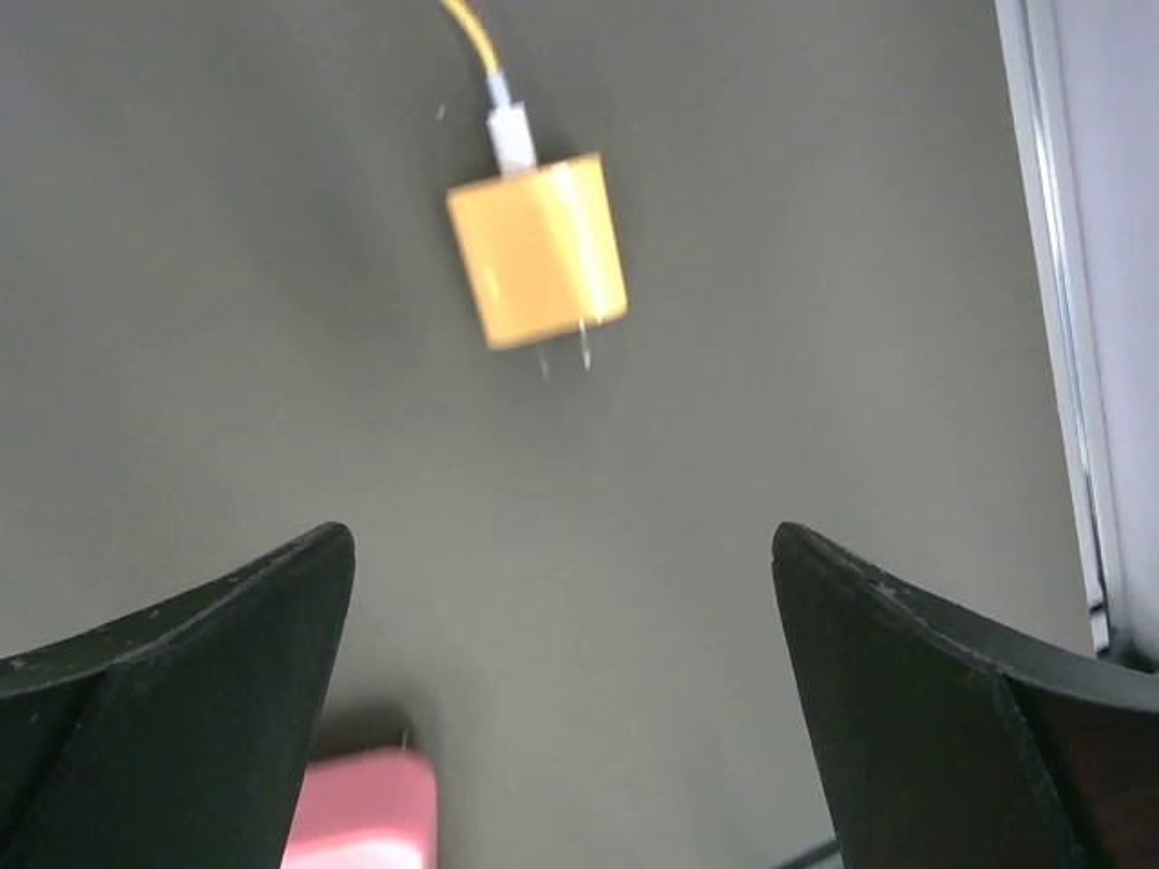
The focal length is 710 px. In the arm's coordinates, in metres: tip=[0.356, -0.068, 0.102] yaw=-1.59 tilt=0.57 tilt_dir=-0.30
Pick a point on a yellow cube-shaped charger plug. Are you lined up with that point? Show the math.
Yellow cube-shaped charger plug: pixel (536, 236)
Where the gripper would land: (517, 416)
Offset right in the picture ≈ 0.003 m
Offset up in the picture ≈ 0.058 m
Picture right, in the arm's axes = (cos(yaw), sin(yaw)) = (cos(-1.59), sin(-1.59)) = (-0.019, -1.000)
Picture up, in the arm's axes = (-sin(yaw), cos(yaw)) = (1.000, -0.019)
Move = offset right × picture right + offset up × picture up = 0.003 × (-0.019, -1.000) + 0.058 × (1.000, -0.019) = (0.058, -0.004) m
Goal = tip + move = (0.356, -0.068) + (0.058, -0.004) = (0.414, -0.072) m
Length of the move = √(0.058² + (-0.004)²) = 0.058 m
Lined up (within 0.02 m)? 0.058 ≥ 0.02, so no
